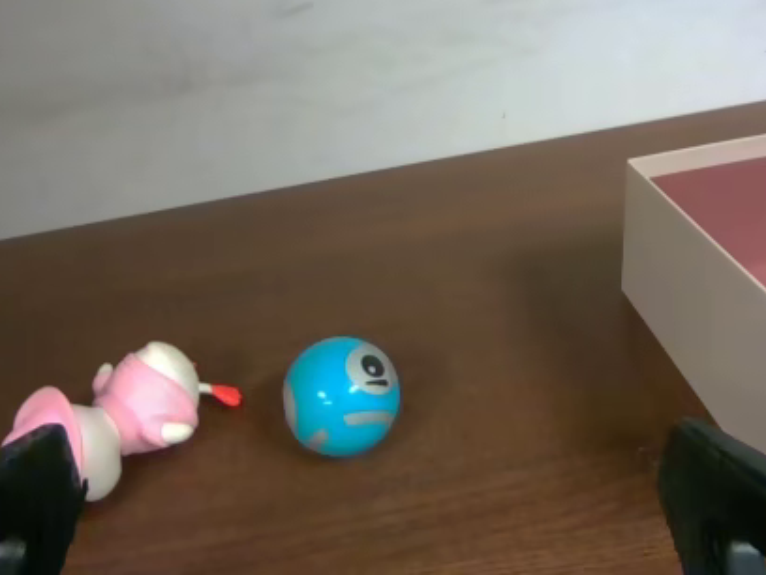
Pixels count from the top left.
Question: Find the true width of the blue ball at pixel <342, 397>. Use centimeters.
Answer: 5.7 centimeters.

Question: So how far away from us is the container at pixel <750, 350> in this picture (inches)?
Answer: 9.8 inches.

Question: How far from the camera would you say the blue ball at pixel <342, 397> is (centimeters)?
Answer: 28.6 centimeters.

